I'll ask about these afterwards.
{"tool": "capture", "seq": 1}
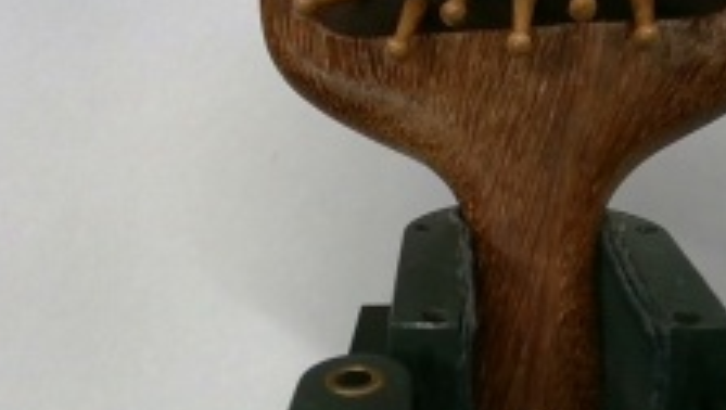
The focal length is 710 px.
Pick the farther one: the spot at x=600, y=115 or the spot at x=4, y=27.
spot at x=4, y=27
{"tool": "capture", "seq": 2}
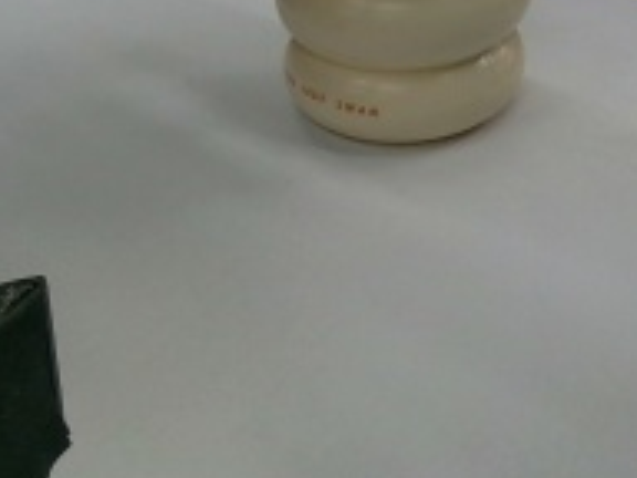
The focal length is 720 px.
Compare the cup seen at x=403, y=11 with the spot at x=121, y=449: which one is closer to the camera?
spot at x=121, y=449
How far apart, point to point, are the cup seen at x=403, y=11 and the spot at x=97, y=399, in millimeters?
166
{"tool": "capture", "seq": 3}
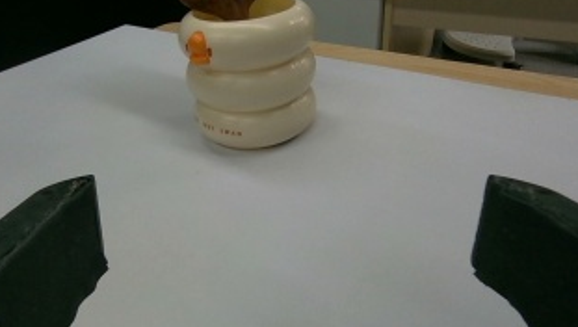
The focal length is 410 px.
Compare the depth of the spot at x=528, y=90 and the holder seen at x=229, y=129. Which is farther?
spot at x=528, y=90
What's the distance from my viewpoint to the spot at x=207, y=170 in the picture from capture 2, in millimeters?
294
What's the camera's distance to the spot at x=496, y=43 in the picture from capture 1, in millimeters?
87
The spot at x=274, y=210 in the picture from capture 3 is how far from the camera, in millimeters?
260
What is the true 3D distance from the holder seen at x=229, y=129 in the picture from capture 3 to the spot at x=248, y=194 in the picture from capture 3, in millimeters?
56
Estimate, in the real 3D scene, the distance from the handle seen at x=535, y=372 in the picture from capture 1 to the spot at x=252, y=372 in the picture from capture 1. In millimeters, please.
109
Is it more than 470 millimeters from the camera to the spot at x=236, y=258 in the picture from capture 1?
nope
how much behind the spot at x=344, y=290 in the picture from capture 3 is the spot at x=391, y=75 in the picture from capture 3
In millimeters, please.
213
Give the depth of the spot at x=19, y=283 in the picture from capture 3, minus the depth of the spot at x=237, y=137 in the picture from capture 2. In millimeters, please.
-253
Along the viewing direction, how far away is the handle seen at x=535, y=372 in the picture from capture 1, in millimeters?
82
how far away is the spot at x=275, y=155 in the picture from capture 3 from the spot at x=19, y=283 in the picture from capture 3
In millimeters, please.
255
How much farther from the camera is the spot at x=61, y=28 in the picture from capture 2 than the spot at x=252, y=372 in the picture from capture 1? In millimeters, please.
245
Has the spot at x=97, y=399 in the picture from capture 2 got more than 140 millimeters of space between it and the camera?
yep
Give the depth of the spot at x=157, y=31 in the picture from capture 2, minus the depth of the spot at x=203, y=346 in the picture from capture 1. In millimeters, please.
221
